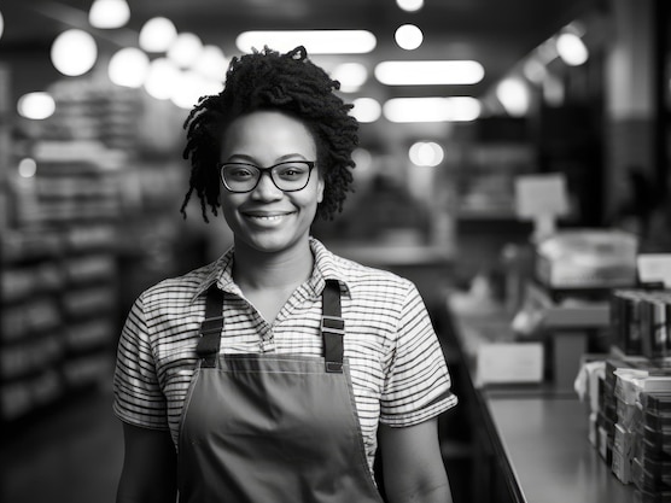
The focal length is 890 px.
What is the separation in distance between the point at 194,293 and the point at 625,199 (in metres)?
5.23

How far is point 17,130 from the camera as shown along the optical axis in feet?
32.0

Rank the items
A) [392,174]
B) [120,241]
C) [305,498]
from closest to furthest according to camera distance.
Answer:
1. [305,498]
2. [120,241]
3. [392,174]

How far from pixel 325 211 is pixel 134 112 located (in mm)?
9615

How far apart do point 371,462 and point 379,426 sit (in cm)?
10

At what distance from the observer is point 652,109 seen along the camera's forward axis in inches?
355

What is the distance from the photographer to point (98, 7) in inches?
248

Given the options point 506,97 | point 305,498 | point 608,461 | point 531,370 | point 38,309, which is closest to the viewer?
point 305,498

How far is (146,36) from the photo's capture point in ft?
23.5

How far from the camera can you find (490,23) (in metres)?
12.5

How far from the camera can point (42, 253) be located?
283 inches

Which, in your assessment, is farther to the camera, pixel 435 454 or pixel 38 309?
pixel 38 309

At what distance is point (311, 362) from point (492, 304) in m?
3.74

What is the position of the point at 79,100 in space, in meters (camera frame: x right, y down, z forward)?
(-3.16, -1.86, 10.96)

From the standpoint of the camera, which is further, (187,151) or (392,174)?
(392,174)

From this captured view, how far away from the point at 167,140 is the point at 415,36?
191 inches

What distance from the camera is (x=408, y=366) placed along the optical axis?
199cm

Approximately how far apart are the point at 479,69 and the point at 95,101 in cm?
817

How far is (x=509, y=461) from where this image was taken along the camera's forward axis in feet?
7.87

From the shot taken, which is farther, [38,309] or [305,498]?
[38,309]

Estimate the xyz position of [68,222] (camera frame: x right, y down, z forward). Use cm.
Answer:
(-254, -28, 844)

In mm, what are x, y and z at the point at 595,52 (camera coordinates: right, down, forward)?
(3392, -2597, 11591)

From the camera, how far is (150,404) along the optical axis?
2044 millimetres
